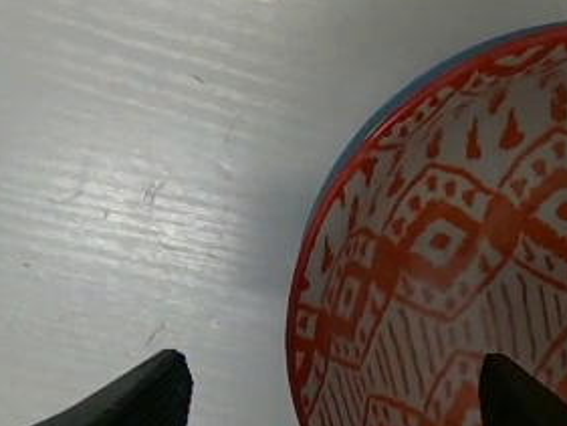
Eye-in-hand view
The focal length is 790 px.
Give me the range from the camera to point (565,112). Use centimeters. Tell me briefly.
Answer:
16.4 cm or so.
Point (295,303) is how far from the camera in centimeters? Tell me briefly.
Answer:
Depth: 14.0 cm.
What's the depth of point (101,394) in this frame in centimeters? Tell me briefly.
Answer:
Around 12.1 cm.
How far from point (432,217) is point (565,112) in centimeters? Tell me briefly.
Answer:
It comes to 3.7 cm.
